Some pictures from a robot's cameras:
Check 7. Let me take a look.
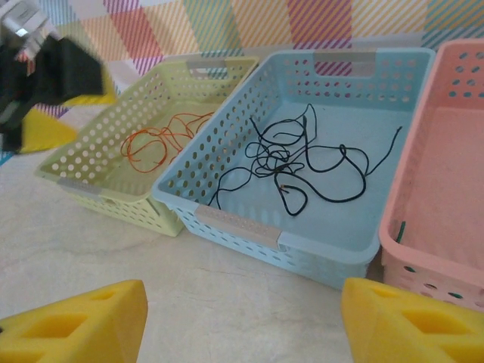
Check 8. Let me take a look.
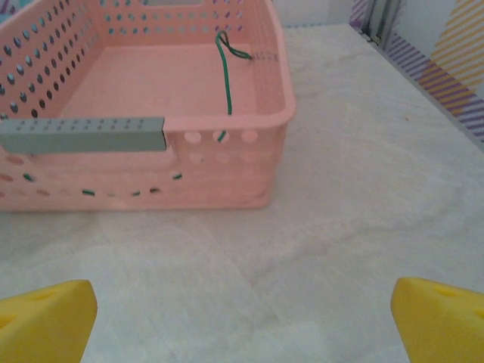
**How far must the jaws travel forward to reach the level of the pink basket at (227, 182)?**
9.6 centimetres

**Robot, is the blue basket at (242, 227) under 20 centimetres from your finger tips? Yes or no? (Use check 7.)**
yes

